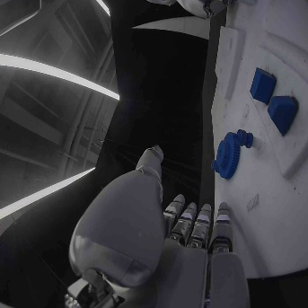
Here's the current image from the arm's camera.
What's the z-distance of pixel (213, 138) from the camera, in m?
Around 0.289 meters.
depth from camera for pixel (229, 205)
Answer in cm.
The depth is 13.6 centimeters.
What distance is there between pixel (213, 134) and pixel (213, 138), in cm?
Roughly 0.9 centimeters in a straight line.
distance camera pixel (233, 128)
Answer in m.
Close to 0.165 meters.
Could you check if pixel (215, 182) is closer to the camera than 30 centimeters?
yes
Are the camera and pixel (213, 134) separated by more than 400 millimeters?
no
